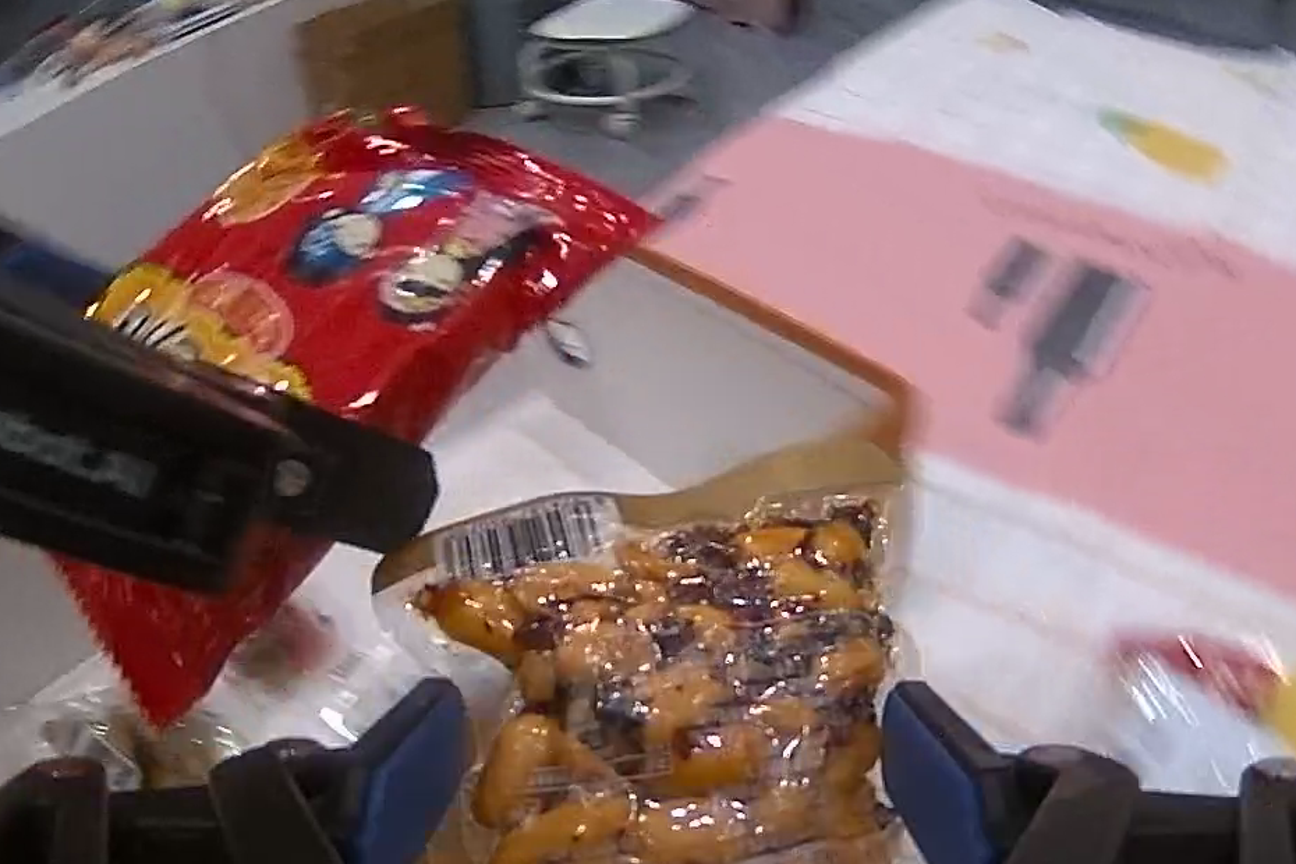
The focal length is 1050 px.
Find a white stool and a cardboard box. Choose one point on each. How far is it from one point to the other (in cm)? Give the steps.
White stool: at (595, 52), depth ~ 163.1 cm
Cardboard box: at (379, 52), depth ~ 159.0 cm
Gap across the image ~ 35.8 cm
Depth gap = 163.1 - 159.0 = 4.1 cm
Total distance = sqrt(gap across the image**2 + depth gap**2) = sqrt(35.8**2 + 4.1**2) = 36.0 cm
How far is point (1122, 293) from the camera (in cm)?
55.6
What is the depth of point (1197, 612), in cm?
38.2
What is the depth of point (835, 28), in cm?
212.5
